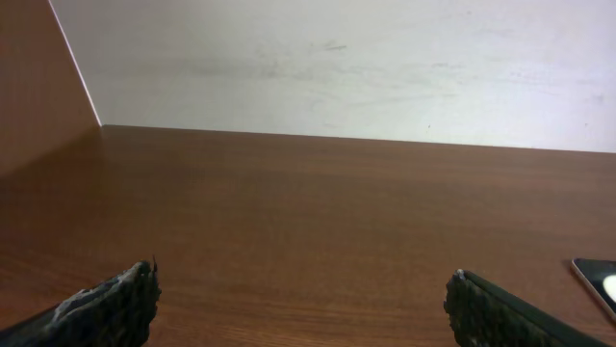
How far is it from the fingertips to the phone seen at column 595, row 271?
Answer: About 14.9 inches from the phone seen at column 595, row 271.
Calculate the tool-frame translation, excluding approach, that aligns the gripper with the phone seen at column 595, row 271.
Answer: It's 11.7 inches right and 6.3 inches down.
